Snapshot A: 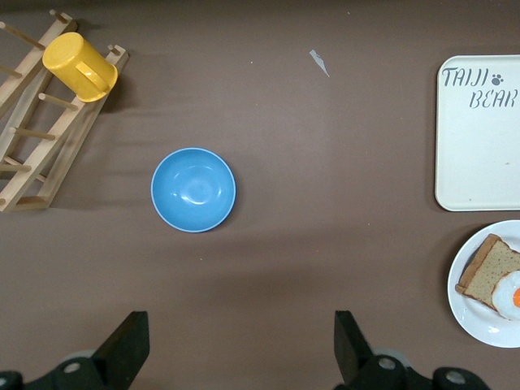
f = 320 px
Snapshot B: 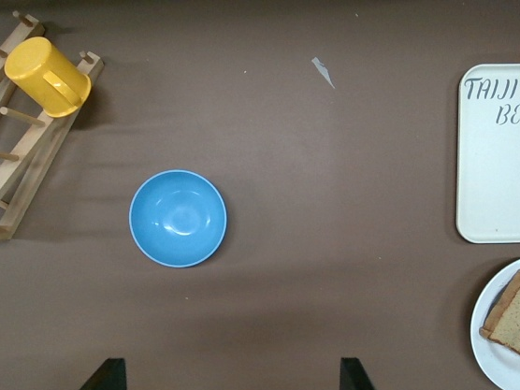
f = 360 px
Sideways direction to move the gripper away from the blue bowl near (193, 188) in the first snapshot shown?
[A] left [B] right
[B]
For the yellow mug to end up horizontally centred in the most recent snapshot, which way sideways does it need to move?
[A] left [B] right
[B]
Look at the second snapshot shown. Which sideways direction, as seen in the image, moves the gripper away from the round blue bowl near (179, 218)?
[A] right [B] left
[A]
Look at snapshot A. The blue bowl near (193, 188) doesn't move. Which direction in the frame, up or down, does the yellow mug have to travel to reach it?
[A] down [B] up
[A]
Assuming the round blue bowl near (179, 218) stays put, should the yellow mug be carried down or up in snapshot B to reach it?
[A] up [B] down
[B]
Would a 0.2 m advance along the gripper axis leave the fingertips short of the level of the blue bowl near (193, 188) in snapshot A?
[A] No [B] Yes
[B]
